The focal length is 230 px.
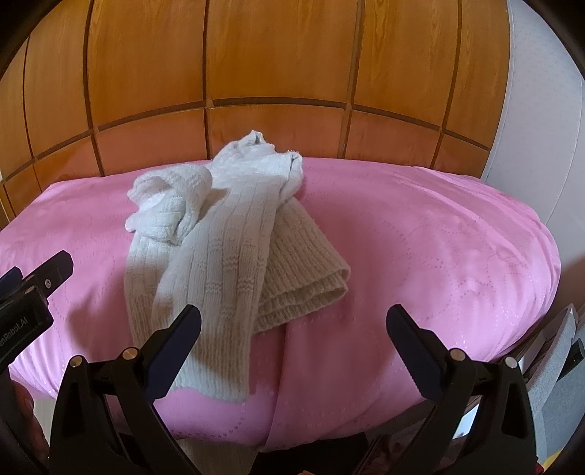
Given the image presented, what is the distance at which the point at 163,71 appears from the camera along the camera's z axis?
349mm

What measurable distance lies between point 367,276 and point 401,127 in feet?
1.760

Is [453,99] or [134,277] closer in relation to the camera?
[134,277]

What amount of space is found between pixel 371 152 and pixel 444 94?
34.0 cm

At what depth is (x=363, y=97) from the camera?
487mm

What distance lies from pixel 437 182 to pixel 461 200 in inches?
4.09

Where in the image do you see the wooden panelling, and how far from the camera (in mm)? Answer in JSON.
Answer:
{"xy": [274, 55], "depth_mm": 387}

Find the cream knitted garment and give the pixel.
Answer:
(223, 234)

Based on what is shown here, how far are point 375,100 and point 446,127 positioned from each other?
0.980 ft

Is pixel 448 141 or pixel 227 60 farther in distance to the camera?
pixel 448 141

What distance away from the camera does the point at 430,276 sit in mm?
267

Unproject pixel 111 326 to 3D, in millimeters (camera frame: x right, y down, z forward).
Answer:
(-208, 94, 182)

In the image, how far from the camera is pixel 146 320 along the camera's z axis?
0.194 meters

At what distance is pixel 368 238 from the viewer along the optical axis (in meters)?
0.319

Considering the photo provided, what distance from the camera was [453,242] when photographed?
32.1 centimetres

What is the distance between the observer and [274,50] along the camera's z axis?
37.9 centimetres

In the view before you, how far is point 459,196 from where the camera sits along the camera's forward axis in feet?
1.591

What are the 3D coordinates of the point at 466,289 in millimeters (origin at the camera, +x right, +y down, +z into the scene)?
(244, 64, 247)

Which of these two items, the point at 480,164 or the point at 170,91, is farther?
the point at 480,164
